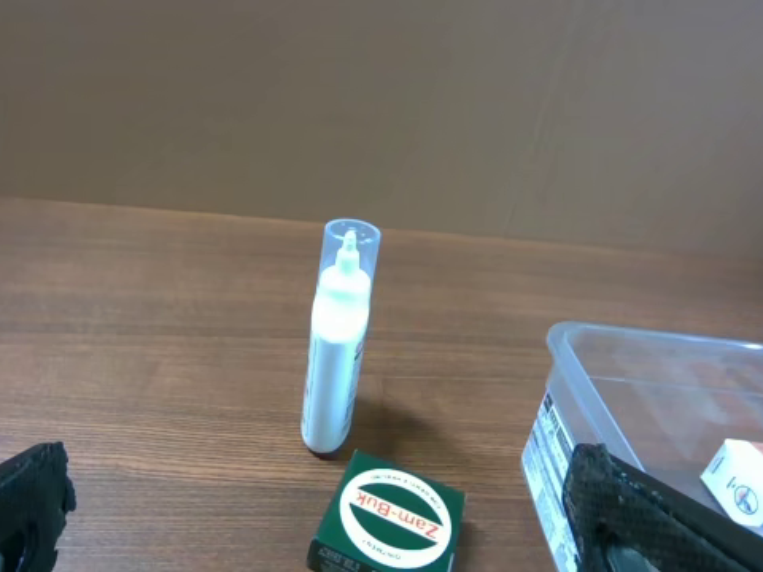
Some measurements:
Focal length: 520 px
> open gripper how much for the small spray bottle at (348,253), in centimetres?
2.8 centimetres
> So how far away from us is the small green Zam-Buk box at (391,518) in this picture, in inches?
10.1 inches
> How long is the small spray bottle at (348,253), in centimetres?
14.2 centimetres
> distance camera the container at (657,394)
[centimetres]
30.8 centimetres
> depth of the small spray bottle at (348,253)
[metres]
0.271 metres
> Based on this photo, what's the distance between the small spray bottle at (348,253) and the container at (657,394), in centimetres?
20.9 centimetres
